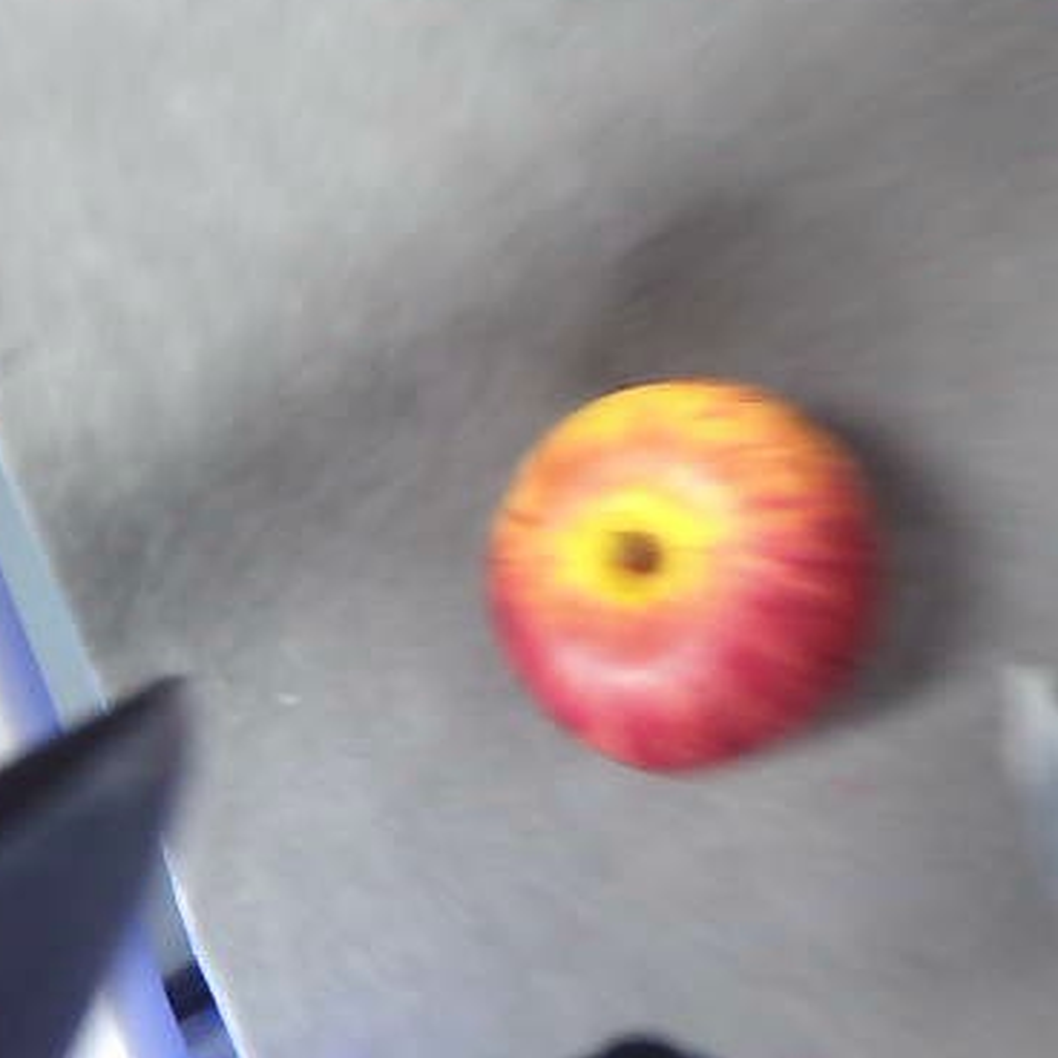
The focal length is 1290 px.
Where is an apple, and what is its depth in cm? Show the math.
Location: (688, 547)
Endpoints: (494, 619), (876, 524)
Span in pixels = sqrt((876 - 494)**2 + (619 - 524)**2) = 394 px
Actual span ~ 7.5 cm
Distance from the camera = focal length * actual span / span in pixels = 1290 * 7.5 / 394 = 24.6 cm
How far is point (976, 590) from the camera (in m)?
0.277
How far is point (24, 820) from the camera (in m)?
0.081
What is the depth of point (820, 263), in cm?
30.1
